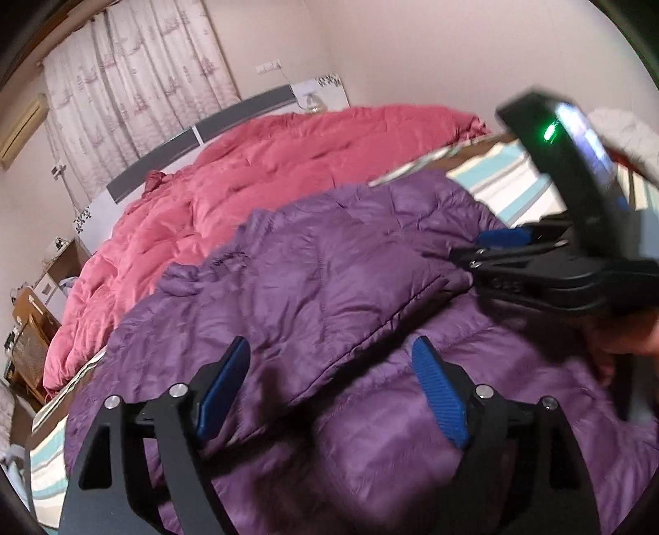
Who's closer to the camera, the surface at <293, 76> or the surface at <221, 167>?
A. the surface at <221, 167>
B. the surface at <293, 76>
A
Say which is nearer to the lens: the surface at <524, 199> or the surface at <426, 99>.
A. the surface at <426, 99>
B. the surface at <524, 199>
B
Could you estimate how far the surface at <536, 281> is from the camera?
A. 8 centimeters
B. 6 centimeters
A
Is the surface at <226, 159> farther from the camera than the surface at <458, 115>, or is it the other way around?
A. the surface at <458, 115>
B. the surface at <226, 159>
B
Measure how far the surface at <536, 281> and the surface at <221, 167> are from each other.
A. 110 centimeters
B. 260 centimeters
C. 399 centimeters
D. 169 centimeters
A
